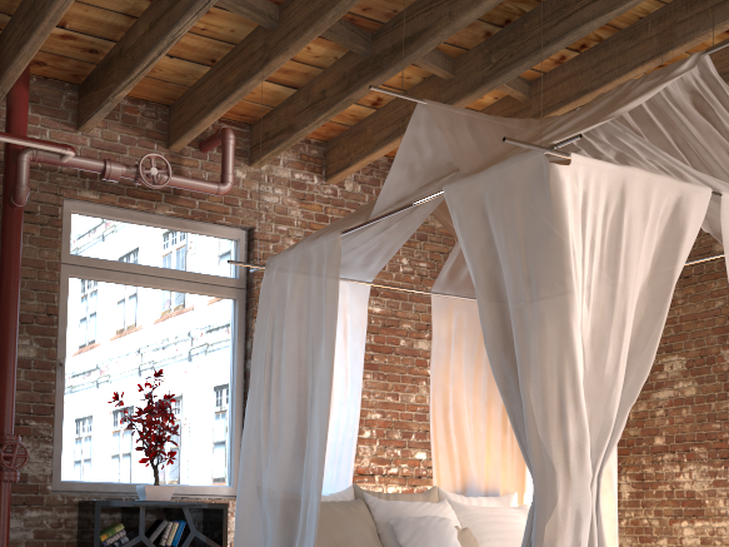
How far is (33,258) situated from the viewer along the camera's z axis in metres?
6.59

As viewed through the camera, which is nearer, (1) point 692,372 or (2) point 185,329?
(2) point 185,329

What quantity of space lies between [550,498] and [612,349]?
0.62 m

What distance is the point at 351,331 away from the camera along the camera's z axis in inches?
244

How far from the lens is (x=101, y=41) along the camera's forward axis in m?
6.43

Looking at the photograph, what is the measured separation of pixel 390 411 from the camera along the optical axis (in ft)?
25.6

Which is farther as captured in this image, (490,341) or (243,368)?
(243,368)

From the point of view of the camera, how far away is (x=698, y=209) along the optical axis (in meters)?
4.52

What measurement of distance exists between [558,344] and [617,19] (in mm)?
2888

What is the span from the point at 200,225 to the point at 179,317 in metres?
0.63

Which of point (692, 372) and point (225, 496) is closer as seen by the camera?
point (225, 496)

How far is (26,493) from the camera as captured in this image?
20.6 feet

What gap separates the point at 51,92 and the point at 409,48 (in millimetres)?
2273

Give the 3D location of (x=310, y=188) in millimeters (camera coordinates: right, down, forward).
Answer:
(-377, -575, 7755)

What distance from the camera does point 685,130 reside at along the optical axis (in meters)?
5.10

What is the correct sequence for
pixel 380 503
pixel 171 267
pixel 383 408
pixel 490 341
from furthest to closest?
pixel 383 408
pixel 171 267
pixel 380 503
pixel 490 341

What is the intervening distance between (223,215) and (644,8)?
9.45 feet

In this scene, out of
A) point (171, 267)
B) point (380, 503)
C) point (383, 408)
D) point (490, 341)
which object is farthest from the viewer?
point (383, 408)

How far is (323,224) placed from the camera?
7758mm

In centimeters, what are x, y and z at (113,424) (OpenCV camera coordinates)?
(-155, 93, 675)

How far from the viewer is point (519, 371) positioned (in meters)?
4.11

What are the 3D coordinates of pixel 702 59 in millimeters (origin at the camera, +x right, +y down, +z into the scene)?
(1405, -881, 4795)

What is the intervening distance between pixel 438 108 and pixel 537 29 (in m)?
1.26
